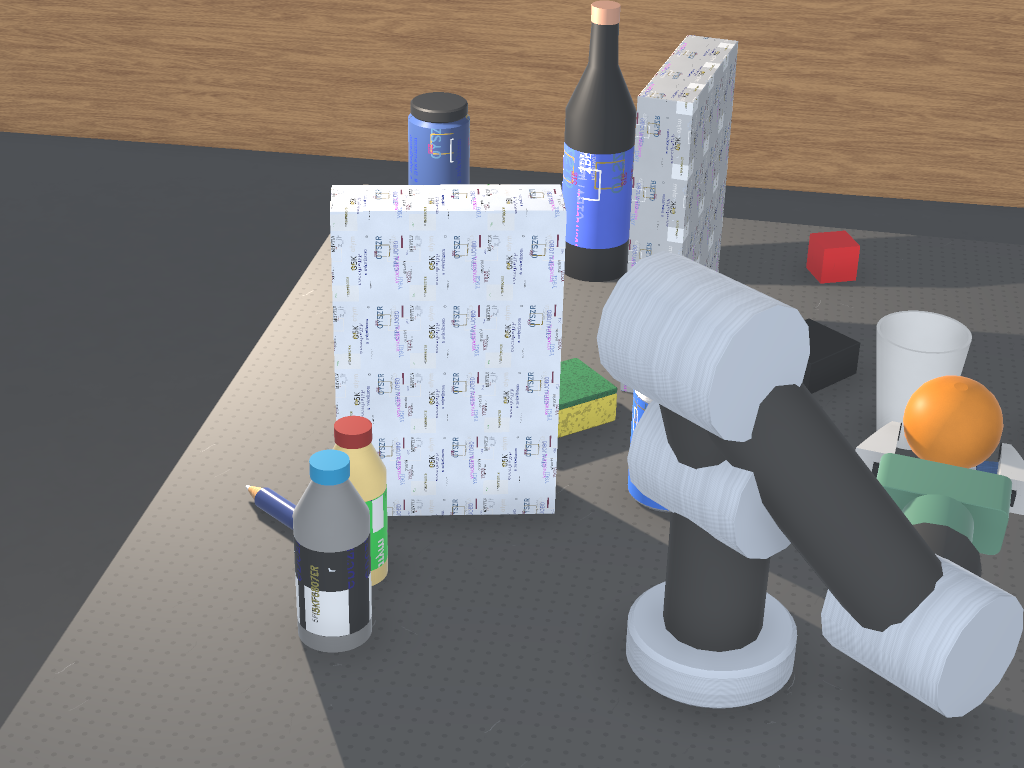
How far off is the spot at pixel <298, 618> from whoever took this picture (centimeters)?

137 cm

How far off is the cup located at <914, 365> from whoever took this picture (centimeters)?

160 cm

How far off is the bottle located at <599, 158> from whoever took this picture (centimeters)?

188 cm

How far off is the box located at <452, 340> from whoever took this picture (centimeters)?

145 cm

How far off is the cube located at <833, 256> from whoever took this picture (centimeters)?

195 cm

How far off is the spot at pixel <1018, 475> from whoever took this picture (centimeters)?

142 cm

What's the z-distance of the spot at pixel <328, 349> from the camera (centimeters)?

180 cm

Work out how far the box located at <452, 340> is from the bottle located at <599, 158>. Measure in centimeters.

49 cm

